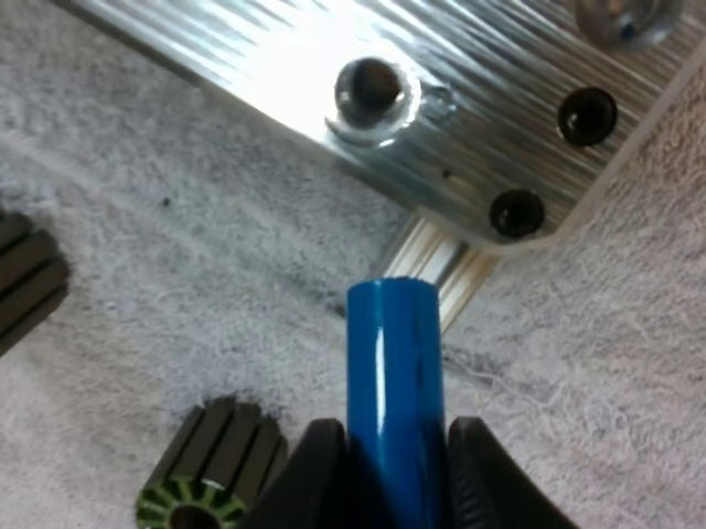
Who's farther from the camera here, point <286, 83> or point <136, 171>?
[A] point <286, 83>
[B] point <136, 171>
B

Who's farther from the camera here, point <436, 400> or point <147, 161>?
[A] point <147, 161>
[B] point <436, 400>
A

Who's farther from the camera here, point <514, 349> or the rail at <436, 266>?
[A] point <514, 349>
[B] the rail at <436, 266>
A

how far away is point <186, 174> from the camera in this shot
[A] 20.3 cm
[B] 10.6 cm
A

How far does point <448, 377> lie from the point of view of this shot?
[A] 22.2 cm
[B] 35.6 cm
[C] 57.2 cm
A

